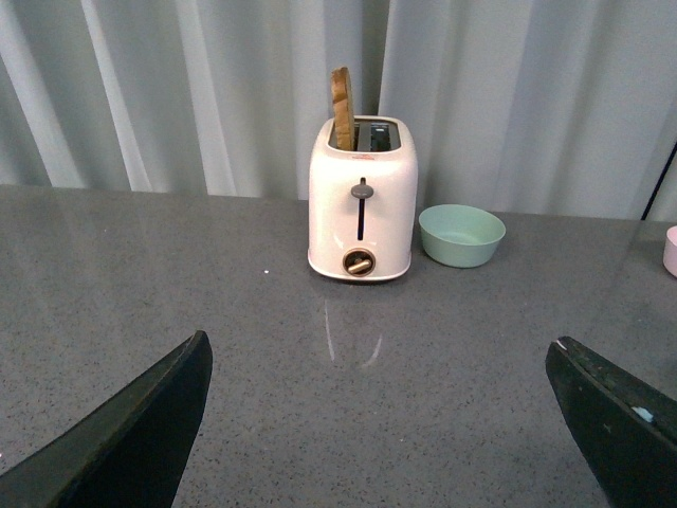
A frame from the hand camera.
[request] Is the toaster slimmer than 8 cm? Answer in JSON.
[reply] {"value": false}
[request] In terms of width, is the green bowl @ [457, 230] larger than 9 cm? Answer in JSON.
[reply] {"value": true}
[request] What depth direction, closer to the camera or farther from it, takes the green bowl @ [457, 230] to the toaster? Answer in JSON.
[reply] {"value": "closer"}
